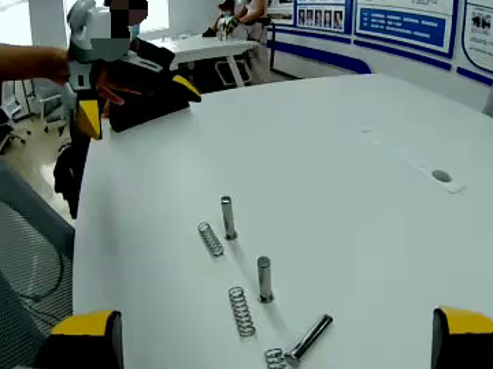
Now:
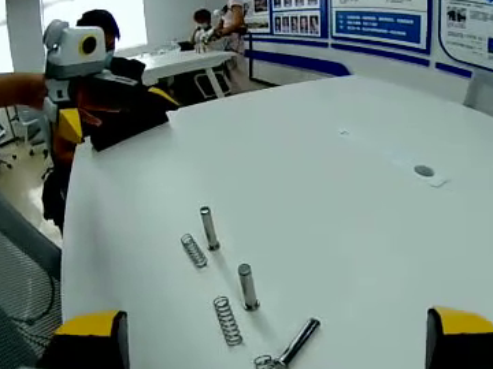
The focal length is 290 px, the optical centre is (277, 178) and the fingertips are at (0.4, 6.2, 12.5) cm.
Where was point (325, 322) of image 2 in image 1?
[336, 318]
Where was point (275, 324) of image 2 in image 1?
[288, 318]
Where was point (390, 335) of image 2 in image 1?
[398, 334]
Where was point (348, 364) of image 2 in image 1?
[356, 361]
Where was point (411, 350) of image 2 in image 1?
[416, 350]
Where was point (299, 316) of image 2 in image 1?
[312, 311]
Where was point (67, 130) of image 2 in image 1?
[85, 124]
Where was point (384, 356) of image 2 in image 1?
[390, 355]
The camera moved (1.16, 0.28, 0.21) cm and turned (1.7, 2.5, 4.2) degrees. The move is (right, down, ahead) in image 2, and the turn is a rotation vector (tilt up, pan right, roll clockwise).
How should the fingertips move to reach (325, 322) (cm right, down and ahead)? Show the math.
Same point in image 1: (336, 318)
Lens distortion: too large to triangulate
Depth by eye ≈ 25.0 cm
Right of the camera ≈ 4.6 cm
Down from the camera ≈ 13.8 cm
From the fingertips = (right, down, depth) − fingertips = (4.6, 13.8, 25.0) − (0.4, 6.2, 12.5) = (4.2, 7.6, 12.5) cm
Is that point where the fingertips would close? no
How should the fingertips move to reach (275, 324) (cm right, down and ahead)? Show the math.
Same point in image 1: (288, 318)
Lens distortion: too large to triangulate
Depth by eye ≈ 25.1 cm
Right of the camera ≈ -0.1 cm
Down from the camera ≈ 13.9 cm
From the fingertips = (right, down, depth) − fingertips = (-0.1, 13.9, 25.1) − (0.4, 6.2, 12.5) = (-0.5, 7.7, 12.6) cm
Is that point where the fingertips would close? no
